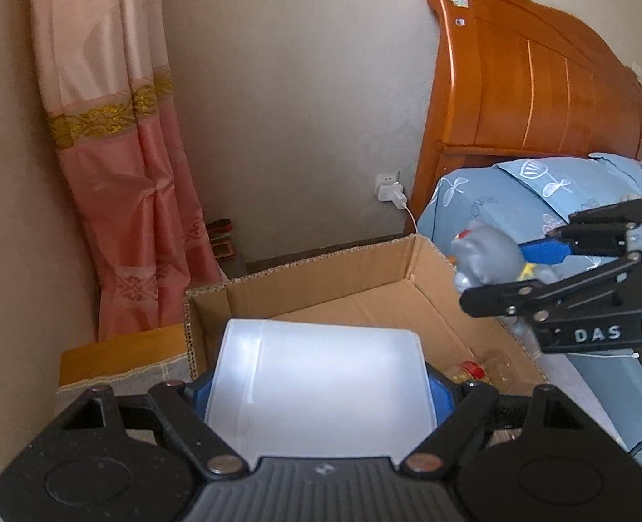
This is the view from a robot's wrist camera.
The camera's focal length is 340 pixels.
**Question:** What distance separates the cardboard box at (400,270) from the camera?
A. 1585 mm
B. 3243 mm
C. 774 mm
D. 378 mm
**Answer:** D

**Question:** Depth reading at the surface at (64,221)?
A. 289 mm
B. 480 mm
**Answer:** B

**Question:** What's the camera depth reading for the white container at (323,388)?
A. 159 mm
B. 234 mm
C. 107 mm
**Answer:** C

**Question:** Measure how far the white container at (323,388) and the cardboard box at (400,270) are from each other.
A. 287 mm
B. 511 mm
**Answer:** A

**Question:** How far does the camera sit from the surface at (551,91)?
A. 448 mm
B. 880 mm
C. 628 mm
D. 1233 mm
**Answer:** B

**Question:** Depth estimate for the surface at (297,419), please.
A. 97 mm
B. 168 mm
**Answer:** A

**Question:** The surface at (217,336) or the surface at (366,136): which one is nearer the camera?
A. the surface at (366,136)
B. the surface at (217,336)
**Answer:** B

